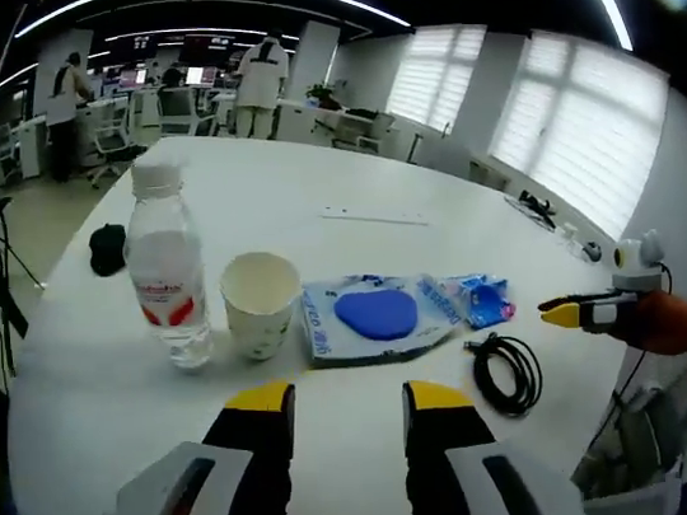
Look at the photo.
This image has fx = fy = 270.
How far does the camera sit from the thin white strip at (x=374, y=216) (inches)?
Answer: Around 22 inches
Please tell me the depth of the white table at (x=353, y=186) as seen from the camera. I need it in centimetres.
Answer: Around 69 centimetres
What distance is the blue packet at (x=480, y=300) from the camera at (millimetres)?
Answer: Around 381 millimetres
